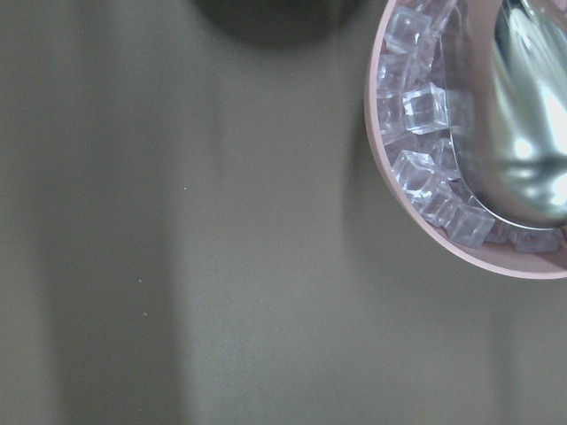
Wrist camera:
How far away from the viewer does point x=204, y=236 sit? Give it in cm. I'd say 30.3cm.
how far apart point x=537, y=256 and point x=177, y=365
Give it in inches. About 10.2in, straight-line.
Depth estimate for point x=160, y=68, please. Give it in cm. The depth is 28.9cm.
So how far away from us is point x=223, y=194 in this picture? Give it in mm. About 302mm from the camera.
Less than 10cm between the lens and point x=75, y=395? no
